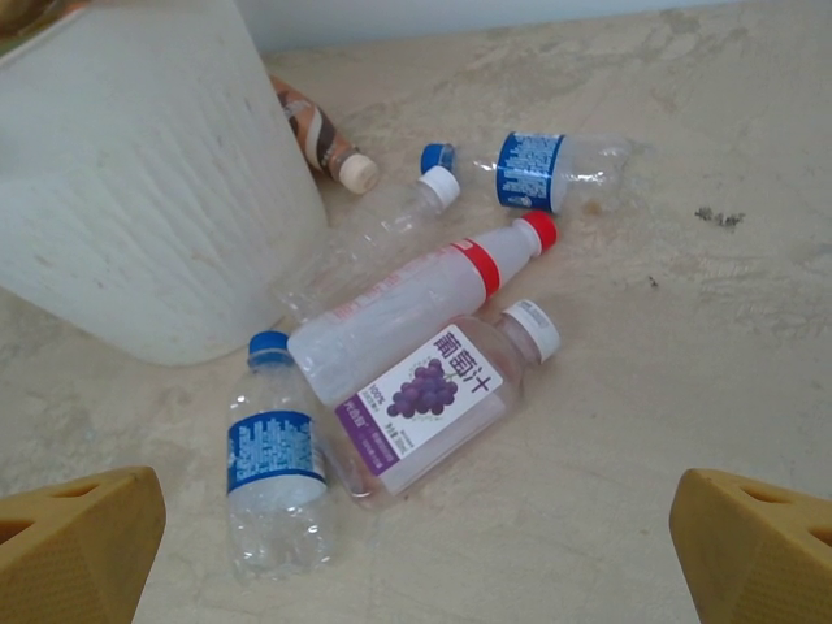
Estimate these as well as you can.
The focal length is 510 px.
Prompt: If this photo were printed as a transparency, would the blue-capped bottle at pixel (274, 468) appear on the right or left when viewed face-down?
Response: Right

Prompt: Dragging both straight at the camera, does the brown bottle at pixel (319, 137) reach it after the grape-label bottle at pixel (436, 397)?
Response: Yes

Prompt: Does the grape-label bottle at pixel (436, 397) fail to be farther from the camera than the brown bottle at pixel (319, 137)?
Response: Yes

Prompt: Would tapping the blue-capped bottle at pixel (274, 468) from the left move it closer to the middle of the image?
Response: Yes

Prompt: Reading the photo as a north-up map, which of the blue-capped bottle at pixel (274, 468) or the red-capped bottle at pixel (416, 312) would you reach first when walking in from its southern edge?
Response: The blue-capped bottle

